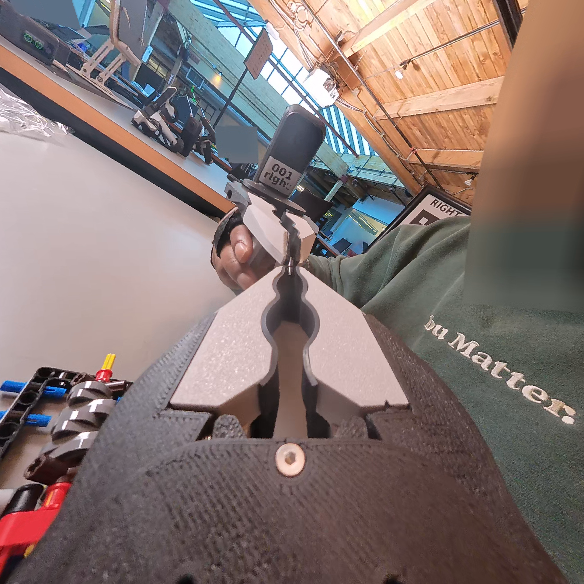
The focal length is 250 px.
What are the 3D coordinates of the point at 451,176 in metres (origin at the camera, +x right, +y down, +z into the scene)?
(3.110, -2.254, 4.785)

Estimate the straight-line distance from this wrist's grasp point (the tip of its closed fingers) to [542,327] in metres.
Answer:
0.204

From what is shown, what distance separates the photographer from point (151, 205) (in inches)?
17.48

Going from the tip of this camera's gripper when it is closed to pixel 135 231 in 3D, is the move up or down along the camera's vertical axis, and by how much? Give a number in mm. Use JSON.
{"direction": "up", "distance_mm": 68}

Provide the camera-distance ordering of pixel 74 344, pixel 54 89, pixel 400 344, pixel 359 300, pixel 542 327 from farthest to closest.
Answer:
pixel 54 89, pixel 359 300, pixel 542 327, pixel 74 344, pixel 400 344

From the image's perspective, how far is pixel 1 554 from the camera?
2.83 inches

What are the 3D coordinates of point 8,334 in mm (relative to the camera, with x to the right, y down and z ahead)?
(-162, 24, 140)

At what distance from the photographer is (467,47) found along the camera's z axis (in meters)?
2.829

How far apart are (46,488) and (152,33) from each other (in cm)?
683.3

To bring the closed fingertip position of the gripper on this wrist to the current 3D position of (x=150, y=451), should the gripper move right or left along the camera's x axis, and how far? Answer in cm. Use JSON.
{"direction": "left", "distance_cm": 3.1}

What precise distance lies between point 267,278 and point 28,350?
0.146m

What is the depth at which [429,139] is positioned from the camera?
14.680 feet

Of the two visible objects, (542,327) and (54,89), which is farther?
(54,89)

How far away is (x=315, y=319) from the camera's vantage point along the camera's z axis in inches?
3.72

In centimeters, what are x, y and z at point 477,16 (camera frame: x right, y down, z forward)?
(189.4, -282.2, 250.7)

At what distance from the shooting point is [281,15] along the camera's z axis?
387.9 centimetres

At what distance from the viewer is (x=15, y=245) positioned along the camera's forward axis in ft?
0.630

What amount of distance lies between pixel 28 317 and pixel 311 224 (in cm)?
22.1

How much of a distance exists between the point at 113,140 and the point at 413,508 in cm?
71.0

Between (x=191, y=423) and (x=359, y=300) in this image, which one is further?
(x=359, y=300)

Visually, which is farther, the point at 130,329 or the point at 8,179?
the point at 8,179

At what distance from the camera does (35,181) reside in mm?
278

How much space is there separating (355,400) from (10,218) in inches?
12.25

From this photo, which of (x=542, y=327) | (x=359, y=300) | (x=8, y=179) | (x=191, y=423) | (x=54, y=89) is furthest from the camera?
(x=54, y=89)

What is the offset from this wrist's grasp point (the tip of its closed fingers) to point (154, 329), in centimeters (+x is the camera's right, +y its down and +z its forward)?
(-11.9, 4.7, 6.0)

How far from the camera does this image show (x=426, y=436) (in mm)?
58

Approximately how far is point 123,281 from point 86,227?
0.091m
